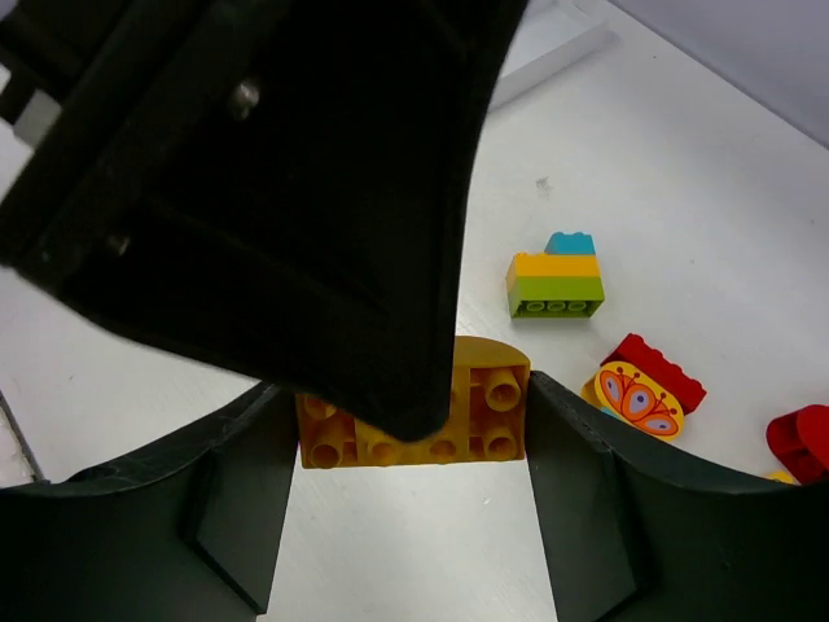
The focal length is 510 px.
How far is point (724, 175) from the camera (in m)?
0.467
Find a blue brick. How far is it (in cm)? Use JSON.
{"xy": [562, 242], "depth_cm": 38.9}
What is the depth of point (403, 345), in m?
0.096
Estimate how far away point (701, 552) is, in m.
0.054
